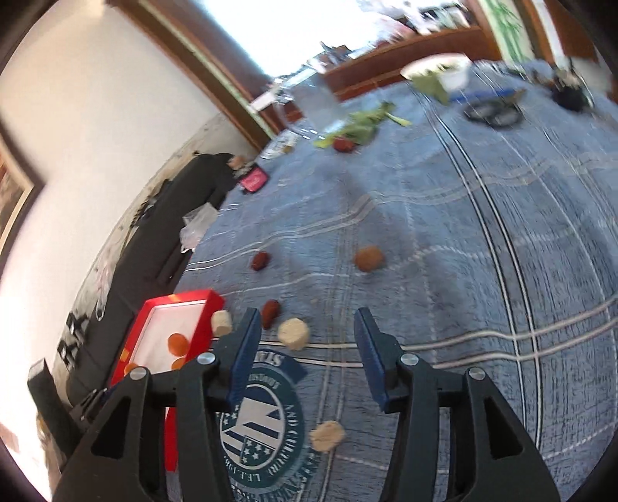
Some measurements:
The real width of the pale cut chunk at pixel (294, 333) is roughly 3.0 cm.
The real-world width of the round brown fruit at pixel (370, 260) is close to 2.7 cm.
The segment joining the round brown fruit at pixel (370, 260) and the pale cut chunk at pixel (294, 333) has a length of 9.1 cm.
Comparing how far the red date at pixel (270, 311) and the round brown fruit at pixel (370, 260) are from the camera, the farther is the red date.
